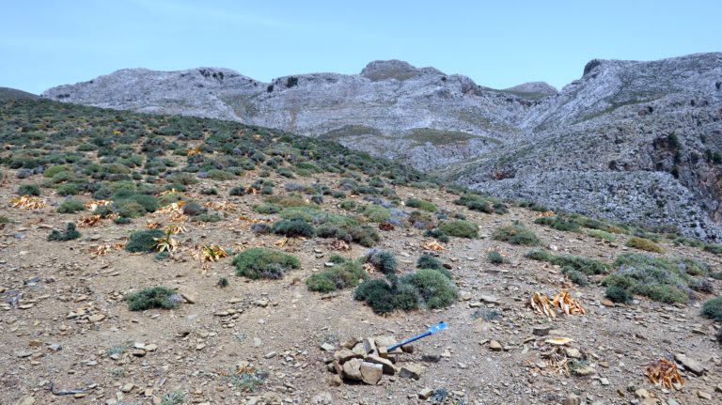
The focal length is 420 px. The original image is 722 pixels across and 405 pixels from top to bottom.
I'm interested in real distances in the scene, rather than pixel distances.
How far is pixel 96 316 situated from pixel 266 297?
3300mm

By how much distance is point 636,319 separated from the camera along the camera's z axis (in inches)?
356

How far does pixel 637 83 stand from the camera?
2840 inches

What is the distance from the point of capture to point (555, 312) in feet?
30.3

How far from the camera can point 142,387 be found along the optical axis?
655cm

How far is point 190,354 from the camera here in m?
7.43

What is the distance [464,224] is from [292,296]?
30.0 ft

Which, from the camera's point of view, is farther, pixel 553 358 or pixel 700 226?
pixel 700 226

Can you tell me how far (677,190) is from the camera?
32.2 meters

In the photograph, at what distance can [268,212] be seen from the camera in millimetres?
15570

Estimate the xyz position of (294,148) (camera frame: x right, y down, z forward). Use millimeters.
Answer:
(-5068, -4097, 32344)

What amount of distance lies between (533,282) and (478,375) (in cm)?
469

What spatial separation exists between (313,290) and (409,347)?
9.77 feet

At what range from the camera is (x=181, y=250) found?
11.6 meters

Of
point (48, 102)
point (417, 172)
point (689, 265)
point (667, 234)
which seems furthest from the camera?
point (48, 102)

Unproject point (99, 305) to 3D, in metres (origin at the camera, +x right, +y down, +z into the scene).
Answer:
(-5.38, 2.13, 8.70)

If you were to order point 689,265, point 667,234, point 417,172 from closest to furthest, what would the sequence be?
point 689,265
point 667,234
point 417,172

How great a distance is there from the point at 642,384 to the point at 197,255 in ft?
33.1

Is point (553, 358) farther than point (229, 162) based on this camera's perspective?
No

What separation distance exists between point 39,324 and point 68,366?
5.73ft

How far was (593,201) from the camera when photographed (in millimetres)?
32281

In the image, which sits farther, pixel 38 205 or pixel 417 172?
pixel 417 172

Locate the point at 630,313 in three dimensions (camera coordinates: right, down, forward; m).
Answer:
(5.99, 2.47, 9.41)
